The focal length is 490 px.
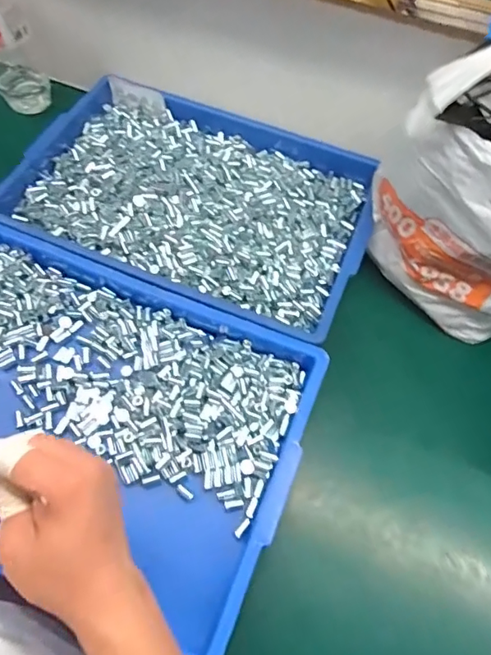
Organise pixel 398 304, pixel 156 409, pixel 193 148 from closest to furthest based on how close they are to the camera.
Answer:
pixel 156 409
pixel 398 304
pixel 193 148

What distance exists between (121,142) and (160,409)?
374 millimetres

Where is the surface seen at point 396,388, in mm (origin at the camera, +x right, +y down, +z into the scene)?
(164, 64, 533)

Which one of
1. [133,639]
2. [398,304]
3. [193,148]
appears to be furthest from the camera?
[193,148]

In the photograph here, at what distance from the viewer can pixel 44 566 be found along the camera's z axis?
30.7 centimetres

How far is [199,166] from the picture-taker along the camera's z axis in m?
0.636

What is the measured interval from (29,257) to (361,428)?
41.6 cm

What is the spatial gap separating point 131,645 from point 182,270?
1.178 feet

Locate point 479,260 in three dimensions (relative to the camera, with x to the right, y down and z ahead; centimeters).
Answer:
(22.8, -6.6, 46.8)

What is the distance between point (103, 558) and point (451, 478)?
1.166 ft

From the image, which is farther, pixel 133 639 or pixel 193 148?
pixel 193 148

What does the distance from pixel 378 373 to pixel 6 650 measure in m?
0.402

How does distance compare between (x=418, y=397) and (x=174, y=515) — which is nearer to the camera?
(x=174, y=515)

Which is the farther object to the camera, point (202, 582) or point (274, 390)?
point (274, 390)

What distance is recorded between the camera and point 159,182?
0.607 metres

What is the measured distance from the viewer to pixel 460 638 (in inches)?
18.88

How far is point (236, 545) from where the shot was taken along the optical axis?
44.9 centimetres

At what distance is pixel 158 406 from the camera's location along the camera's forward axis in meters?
0.495

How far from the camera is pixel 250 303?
54.5 cm

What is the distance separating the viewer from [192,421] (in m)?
0.491

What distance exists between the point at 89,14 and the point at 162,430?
0.531m

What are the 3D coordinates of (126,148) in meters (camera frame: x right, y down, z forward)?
(-0.158, -0.240, 0.642)

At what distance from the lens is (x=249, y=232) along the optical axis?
581mm
